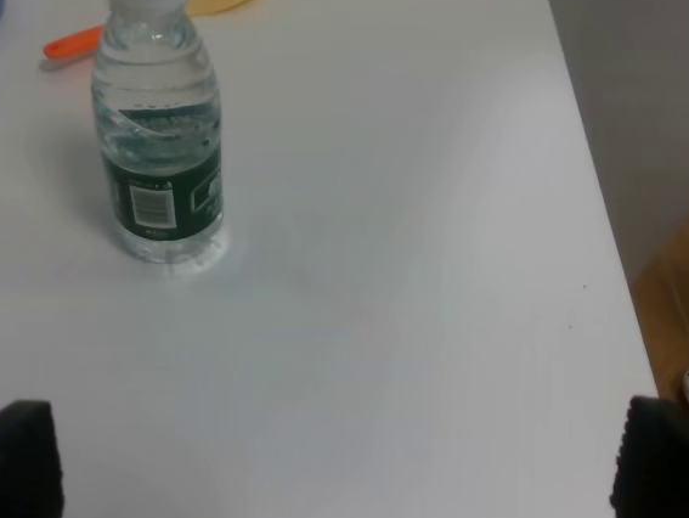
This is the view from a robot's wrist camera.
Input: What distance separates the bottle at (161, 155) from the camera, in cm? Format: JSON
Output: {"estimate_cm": 34.7}
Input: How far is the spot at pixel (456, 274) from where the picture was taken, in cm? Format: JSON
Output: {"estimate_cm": 44.3}
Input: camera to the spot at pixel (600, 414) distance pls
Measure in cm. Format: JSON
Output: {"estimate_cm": 40.0}
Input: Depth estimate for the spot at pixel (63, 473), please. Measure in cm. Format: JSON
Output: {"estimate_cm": 34.5}
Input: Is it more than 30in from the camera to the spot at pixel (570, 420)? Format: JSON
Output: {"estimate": false}
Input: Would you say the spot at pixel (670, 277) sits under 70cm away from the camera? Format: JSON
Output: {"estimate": false}
